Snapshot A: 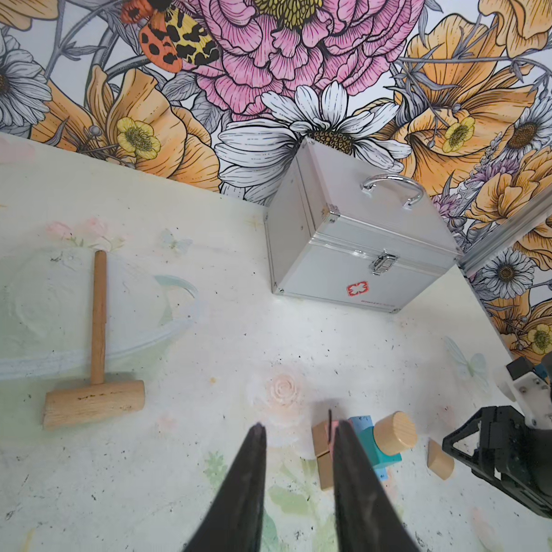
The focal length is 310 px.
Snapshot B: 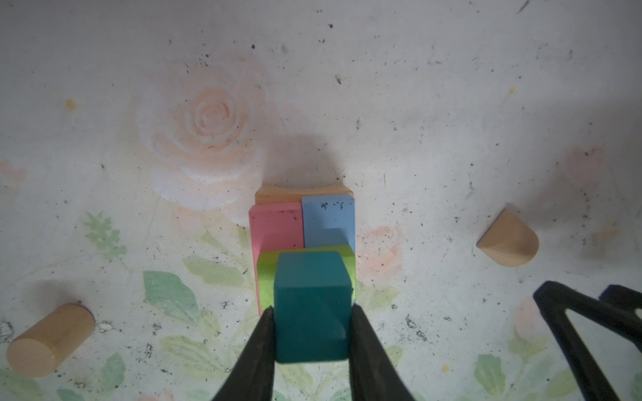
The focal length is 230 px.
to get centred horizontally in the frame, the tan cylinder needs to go right.
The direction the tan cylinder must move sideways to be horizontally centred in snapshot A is left.
